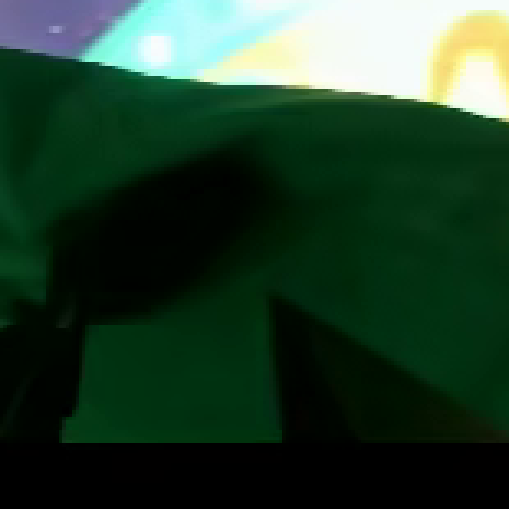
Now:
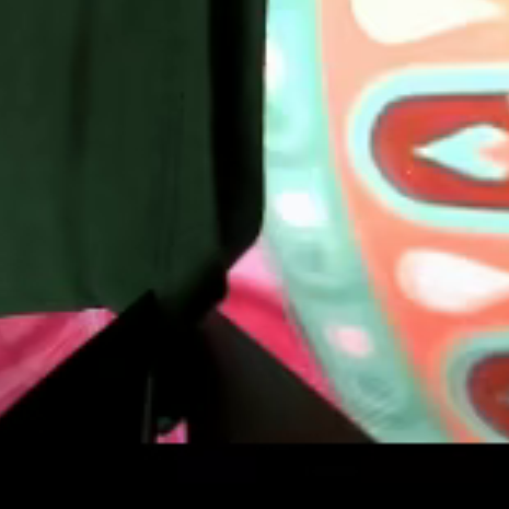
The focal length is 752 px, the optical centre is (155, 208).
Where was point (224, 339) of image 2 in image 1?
on the gripper
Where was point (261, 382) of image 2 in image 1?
on the gripper
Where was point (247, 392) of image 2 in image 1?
on the gripper
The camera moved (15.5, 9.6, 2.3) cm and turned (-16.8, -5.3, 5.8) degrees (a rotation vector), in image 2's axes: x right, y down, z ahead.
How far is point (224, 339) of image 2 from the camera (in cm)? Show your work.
In image 1: it moves with the camera, so can't triangulate
Depth ≈ 16.1 cm
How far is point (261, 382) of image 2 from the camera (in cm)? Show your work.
In image 1: it moves with the camera, so can't triangulate
Depth ≈ 13.8 cm
